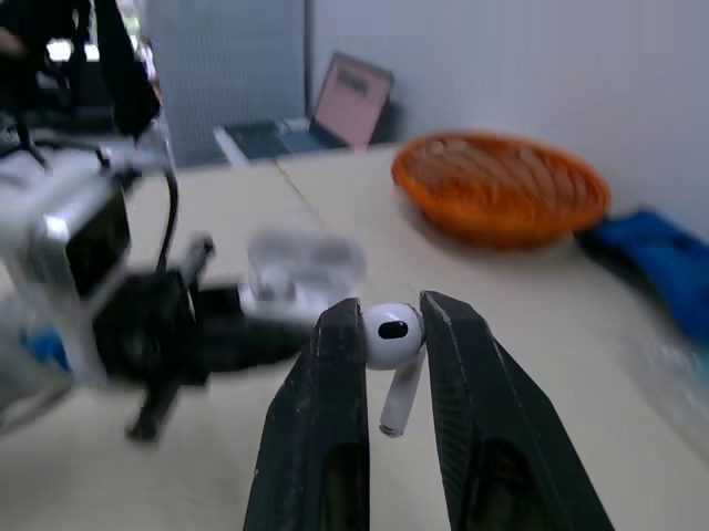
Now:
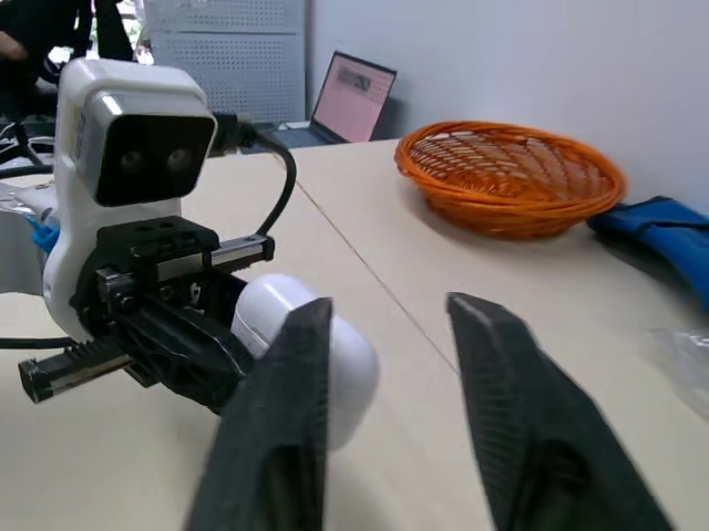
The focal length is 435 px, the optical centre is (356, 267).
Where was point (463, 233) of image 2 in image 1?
[456, 245]
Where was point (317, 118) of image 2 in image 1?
[317, 119]
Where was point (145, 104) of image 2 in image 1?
moved
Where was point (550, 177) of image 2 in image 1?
[540, 189]
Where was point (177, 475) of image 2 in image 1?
[196, 479]
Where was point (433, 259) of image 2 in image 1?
[427, 271]
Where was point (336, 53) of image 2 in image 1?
[335, 54]
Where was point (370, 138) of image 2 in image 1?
[369, 141]
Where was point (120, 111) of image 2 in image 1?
moved
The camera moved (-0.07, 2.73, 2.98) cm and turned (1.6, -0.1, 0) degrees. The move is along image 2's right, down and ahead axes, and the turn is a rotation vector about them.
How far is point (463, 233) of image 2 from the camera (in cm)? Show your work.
Same point in image 1: (456, 245)
Lens distortion: small
Without the rotation = (456, 245) rotated by (-1.6, 0.1, 0) degrees = (457, 257)
Shift in y = 257 - 233 = 24 px
Pixels from centre = 257 - 267 = -10 px
Depth = (focal length × move down - pixels from centre × move ahead) / shift = (435 × 2.73 - (-10) × 2.98) / 24 = (1187.55 - (-29.8)) / 24 = 1217.35 / 24 = 50.7 cm
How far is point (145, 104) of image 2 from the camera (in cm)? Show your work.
Same point in image 1: it moved, so can't triangulate
Depth ≈ 13.8 cm
